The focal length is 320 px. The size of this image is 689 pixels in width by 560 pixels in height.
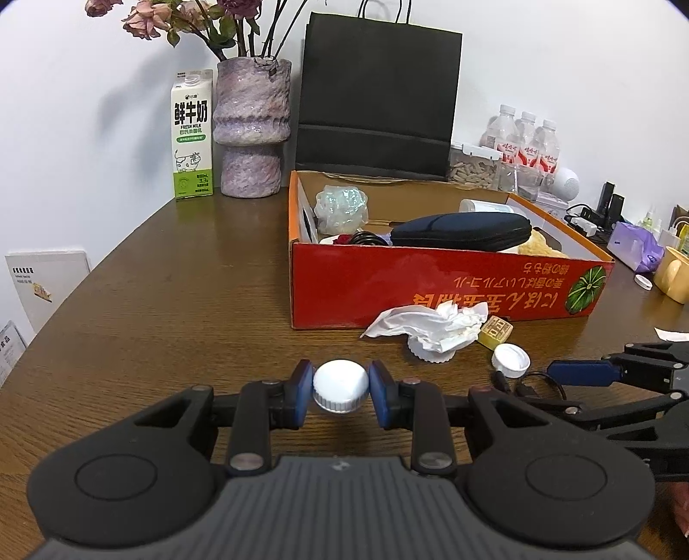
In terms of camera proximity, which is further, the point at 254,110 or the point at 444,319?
the point at 254,110

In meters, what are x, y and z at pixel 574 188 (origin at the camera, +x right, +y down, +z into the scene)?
(0.546, -0.234, 0.581)

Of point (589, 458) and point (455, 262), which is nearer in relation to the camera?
point (589, 458)

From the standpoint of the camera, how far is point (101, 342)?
20.3cm

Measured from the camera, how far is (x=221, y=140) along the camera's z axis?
1.509ft

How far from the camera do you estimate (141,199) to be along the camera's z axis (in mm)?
607

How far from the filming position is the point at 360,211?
0.38 meters

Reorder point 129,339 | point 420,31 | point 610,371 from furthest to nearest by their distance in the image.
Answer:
1. point 420,31
2. point 129,339
3. point 610,371

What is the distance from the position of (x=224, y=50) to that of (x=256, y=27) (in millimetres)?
92

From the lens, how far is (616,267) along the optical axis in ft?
1.43

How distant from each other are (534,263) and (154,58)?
73.9 centimetres

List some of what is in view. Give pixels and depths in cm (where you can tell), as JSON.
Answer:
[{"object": "yellow mug", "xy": [674, 276]}, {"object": "black case", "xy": [461, 231], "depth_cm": 23.3}, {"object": "milk carton", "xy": [193, 138], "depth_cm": 46.9}, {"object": "red cardboard box", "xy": [431, 293], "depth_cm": 23.3}, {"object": "black paper bag", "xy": [375, 99], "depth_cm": 45.4}, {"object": "white bottle cap", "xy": [340, 386], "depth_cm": 13.3}]

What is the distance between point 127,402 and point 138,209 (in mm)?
617

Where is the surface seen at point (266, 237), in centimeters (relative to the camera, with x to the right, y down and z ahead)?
(-9.3, -6.3, 38.9)

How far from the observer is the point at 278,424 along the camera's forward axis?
0.10 meters

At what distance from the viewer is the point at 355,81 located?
17.19 inches

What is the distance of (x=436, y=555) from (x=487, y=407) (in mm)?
55

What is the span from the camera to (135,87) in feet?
1.55
